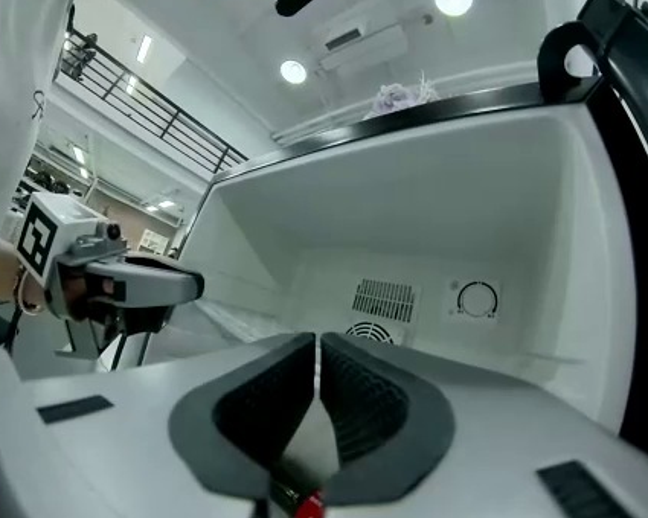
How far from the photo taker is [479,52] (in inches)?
95.84

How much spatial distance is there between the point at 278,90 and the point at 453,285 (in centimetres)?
572.5

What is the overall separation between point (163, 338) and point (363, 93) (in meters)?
5.189

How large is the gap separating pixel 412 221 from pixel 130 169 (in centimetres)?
550.0

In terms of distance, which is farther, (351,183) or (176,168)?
(176,168)

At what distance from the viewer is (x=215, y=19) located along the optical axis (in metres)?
2.642

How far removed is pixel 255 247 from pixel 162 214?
6.961m

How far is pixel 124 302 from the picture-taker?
0.157 metres

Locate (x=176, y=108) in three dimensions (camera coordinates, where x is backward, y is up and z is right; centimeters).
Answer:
(-328.9, 276.0, -283.0)

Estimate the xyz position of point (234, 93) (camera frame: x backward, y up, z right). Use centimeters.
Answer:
(-420.2, 374.1, -208.3)

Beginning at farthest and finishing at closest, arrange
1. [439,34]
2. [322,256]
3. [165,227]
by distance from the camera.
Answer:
[165,227], [439,34], [322,256]

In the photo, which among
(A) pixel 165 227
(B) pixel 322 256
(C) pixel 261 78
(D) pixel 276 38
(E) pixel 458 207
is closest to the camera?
(E) pixel 458 207

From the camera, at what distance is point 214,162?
13.910ft

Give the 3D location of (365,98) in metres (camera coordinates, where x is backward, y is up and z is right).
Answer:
(-4.040, 3.334, 0.892)

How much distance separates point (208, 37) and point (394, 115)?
18.425ft

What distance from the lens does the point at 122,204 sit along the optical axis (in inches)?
185.60

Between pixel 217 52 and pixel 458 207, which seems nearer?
pixel 458 207

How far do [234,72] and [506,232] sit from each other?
19.126ft

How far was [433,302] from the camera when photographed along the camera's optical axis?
0.276 m

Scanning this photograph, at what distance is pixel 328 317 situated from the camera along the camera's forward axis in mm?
361

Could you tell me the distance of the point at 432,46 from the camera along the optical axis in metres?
2.677

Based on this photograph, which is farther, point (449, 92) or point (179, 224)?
point (179, 224)

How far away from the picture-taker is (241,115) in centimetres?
450.4
